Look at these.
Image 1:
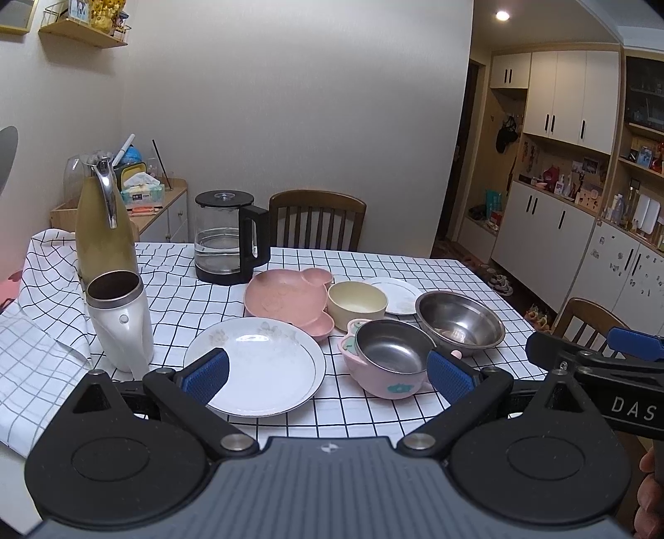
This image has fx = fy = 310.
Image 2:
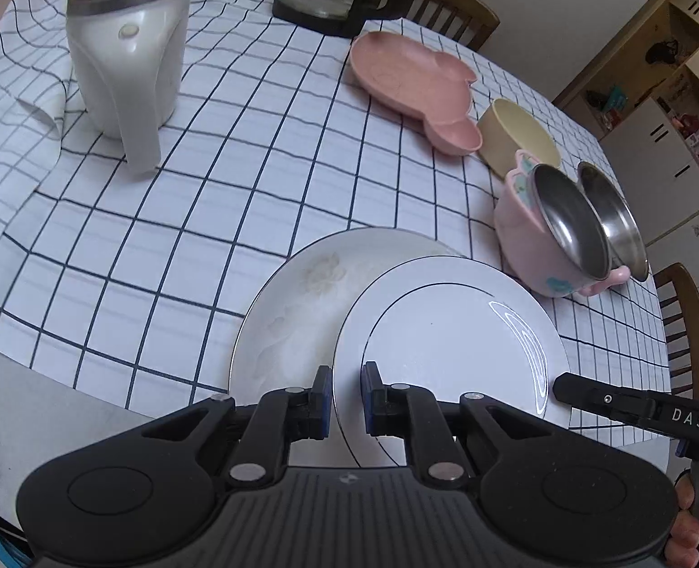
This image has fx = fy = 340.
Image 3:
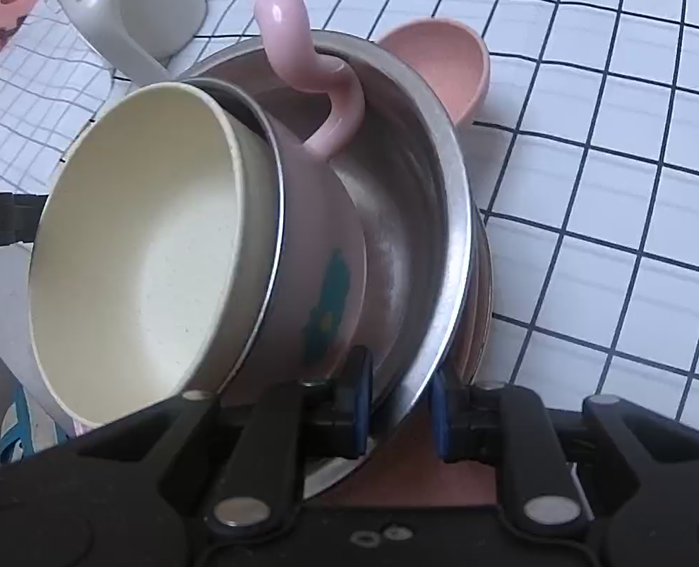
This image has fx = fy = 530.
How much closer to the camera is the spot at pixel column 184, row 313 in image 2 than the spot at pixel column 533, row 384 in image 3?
3.1 cm
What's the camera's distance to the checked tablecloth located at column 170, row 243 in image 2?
approximately 20.1 cm
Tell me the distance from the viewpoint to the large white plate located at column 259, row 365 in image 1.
approximately 45.1 cm
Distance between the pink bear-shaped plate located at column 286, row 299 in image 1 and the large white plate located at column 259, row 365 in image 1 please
approximately 19.5 cm
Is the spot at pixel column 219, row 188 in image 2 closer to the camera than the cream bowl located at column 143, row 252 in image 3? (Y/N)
N
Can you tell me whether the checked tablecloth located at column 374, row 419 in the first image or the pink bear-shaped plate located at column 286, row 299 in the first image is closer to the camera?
the checked tablecloth
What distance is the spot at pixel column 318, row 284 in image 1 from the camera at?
approximately 66.4 cm
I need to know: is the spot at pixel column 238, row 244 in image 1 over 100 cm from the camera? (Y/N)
N
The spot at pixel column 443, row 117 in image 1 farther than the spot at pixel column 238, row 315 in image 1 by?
approximately 76.8 cm
